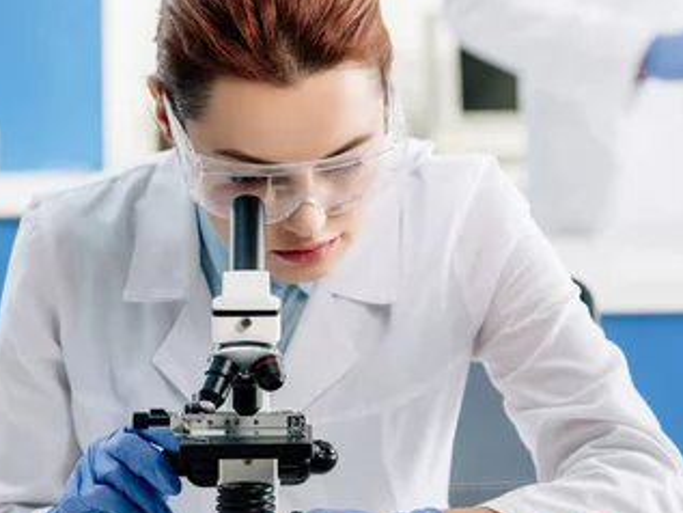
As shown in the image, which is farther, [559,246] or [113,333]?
[559,246]

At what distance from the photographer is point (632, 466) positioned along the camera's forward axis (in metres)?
1.67

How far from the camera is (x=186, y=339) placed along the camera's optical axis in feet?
6.10

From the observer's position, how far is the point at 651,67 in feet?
11.9

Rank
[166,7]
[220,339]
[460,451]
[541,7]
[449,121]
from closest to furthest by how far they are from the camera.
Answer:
[220,339]
[166,7]
[460,451]
[541,7]
[449,121]

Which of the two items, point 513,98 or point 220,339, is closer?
point 220,339

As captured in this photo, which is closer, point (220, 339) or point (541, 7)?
point (220, 339)

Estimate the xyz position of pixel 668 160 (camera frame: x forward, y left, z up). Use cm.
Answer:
(385, -72, 21)

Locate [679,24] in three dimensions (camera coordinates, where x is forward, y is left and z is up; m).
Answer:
(3.83, -0.74, 0.51)

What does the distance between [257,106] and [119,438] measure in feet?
1.05

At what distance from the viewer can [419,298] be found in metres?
1.91

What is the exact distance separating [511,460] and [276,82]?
0.66 meters

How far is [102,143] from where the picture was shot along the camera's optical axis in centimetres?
425

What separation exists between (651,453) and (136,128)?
124 inches

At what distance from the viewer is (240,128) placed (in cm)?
158

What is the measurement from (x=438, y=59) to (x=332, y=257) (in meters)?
3.01

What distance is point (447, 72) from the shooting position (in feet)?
15.2

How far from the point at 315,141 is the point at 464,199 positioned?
1.31 feet

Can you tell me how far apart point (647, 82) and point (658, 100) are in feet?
0.21

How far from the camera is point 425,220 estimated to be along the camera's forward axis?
1.93 metres

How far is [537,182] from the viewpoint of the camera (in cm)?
383

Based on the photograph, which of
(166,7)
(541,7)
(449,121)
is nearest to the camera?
(166,7)

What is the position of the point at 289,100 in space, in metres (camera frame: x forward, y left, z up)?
(1.58, 0.05, 0.14)
